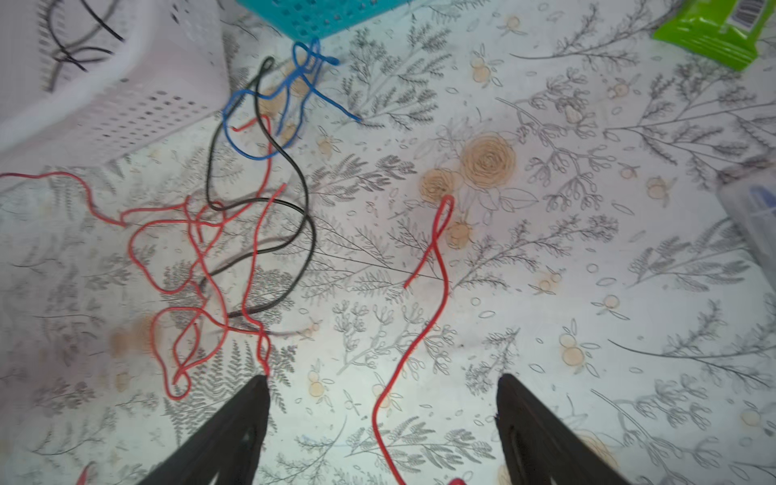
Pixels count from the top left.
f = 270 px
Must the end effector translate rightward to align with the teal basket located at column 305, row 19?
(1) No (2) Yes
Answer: 1
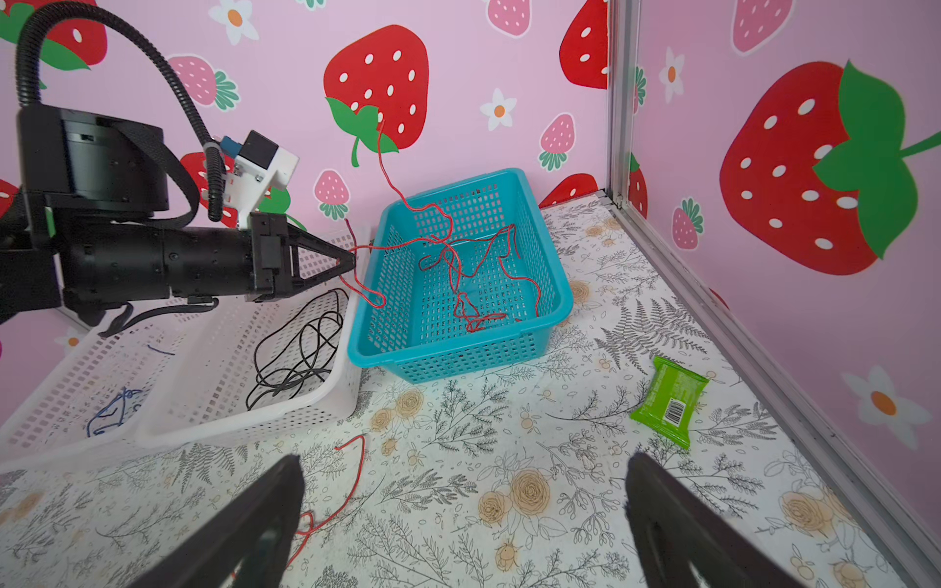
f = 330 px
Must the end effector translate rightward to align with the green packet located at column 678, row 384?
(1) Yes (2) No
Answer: 1
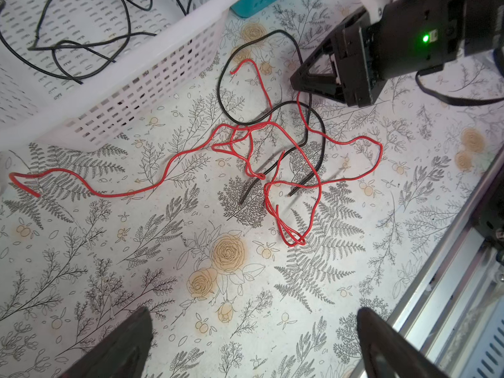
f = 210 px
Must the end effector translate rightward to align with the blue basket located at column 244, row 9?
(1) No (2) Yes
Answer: 1
